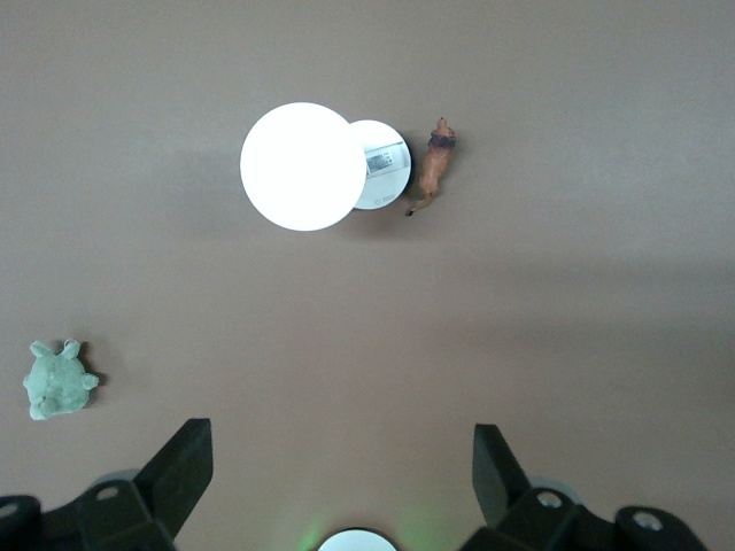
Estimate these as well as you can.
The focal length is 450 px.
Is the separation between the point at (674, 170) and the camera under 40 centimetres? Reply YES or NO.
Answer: NO.
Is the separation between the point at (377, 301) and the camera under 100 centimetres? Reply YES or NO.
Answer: YES.
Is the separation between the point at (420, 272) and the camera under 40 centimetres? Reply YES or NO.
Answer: NO.
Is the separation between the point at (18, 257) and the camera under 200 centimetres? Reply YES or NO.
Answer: YES.
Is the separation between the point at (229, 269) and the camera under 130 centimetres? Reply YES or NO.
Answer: YES.
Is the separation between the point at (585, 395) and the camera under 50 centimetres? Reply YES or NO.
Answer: NO.
